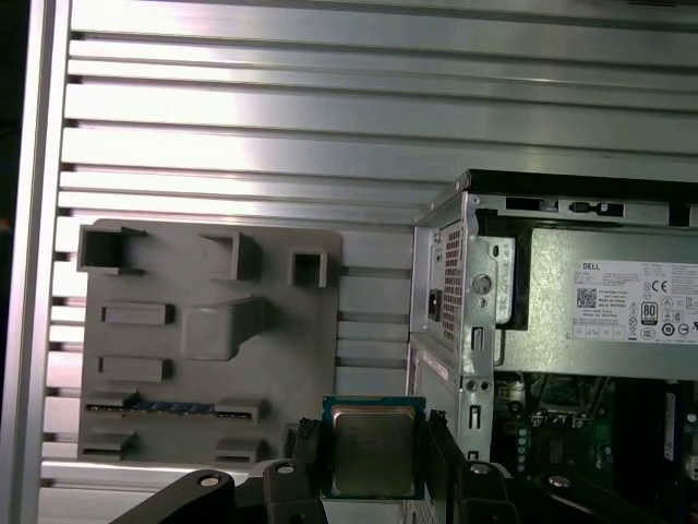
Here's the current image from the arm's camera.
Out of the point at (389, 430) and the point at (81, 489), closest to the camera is the point at (389, 430).
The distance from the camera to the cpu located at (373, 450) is 149 millimeters.
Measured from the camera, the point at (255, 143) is 384 millimeters away.
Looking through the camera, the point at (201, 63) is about 385 millimeters away.
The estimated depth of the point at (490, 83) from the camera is 387 millimeters.
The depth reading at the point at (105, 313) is 363 millimeters.
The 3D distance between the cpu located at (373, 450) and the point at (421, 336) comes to 202 millimeters.
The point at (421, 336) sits 345 millimeters from the camera.
